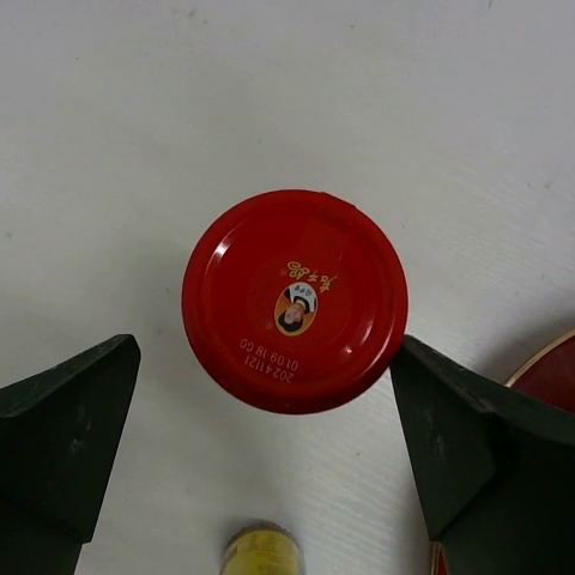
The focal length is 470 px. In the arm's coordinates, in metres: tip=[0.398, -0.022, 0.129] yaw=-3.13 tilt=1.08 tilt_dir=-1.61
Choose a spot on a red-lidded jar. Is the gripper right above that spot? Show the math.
Red-lidded jar: at (294, 296)
Where the gripper would land: (261, 346)
Error right in the image ≈ 0.007 m
Error up in the image ≈ 0.012 m
Image right, in the arm's axes = (cos(yaw), sin(yaw)) = (cos(-3.13), sin(-3.13)) = (-1.000, -0.012)
Image up, in the arm's axes = (-sin(yaw), cos(yaw)) = (0.012, -1.000)
Move = error right × image right + error up × image up = 0.007 × (-1.000, -0.012) + 0.012 × (0.012, -1.000) = (-0.007, -0.012) m
Goal = tip + move = (0.398, -0.022) + (-0.007, -0.012) = (0.391, -0.034) m
Length of the move = √((-0.007)² + (-0.012)²) = 0.014 m
Lined up (within 0.02 m)? 0.014 < 0.02, so yes
